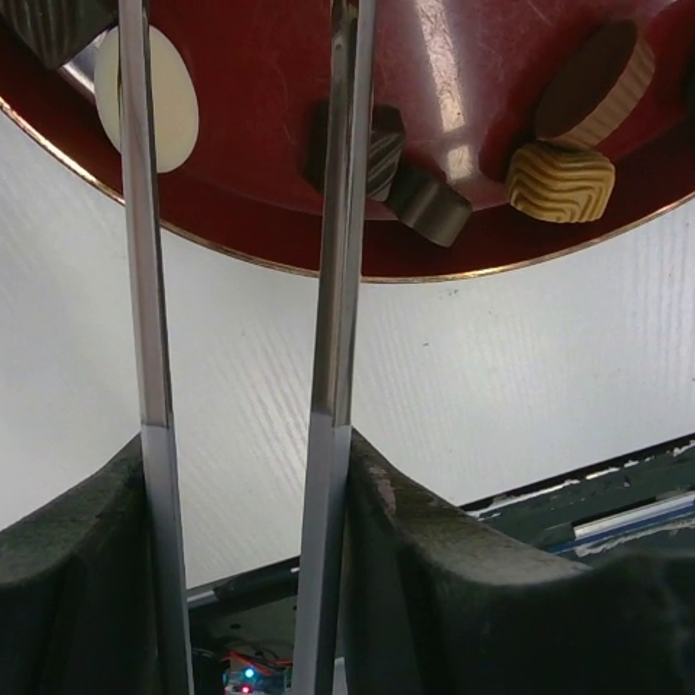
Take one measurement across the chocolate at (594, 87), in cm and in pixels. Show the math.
Physical size ≈ 2.5 cm
Opposite edges: (567, 60), (624, 118)
Size in pixels = sqrt((624 - 567)^2 + (118 - 60)^2) = 81 px
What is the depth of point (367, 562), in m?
0.091
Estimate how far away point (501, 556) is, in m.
0.070
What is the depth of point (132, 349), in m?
0.248
